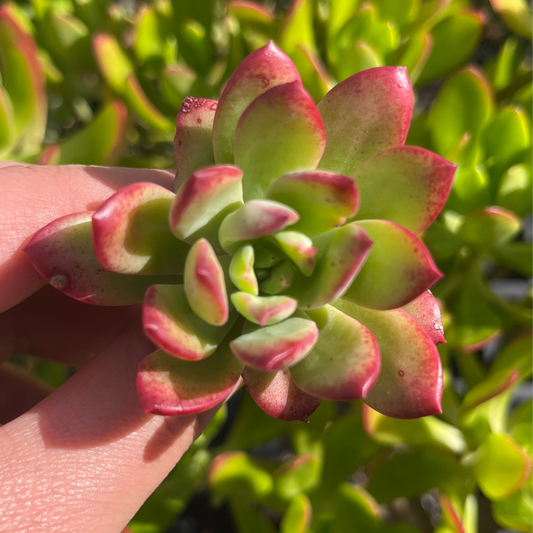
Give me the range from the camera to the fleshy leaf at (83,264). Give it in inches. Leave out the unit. 4.9
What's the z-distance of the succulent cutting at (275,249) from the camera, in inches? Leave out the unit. 5.1
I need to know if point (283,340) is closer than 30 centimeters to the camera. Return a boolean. true
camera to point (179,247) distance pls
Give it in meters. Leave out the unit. 0.131
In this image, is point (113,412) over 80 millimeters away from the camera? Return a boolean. true
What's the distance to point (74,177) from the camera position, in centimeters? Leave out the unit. 14.5
